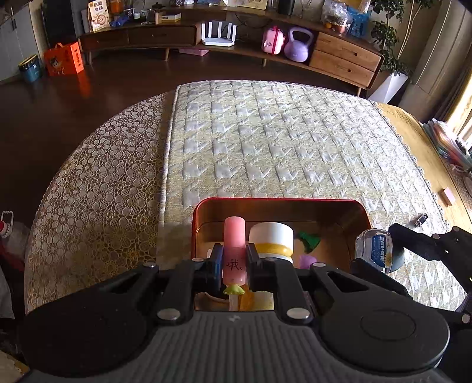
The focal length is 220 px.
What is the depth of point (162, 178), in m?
0.28
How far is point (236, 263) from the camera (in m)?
0.14
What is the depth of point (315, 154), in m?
0.34
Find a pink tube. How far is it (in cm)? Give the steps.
Pixel: (235, 225)
Opposite edges: (234, 216), (234, 284)
Apparent size = 284 - 216 = 68 px
Actual size ≈ 4.7 cm
Depth = focal length · actual size / apparent size = 220 · 4.7 / 68 = 15.2 cm
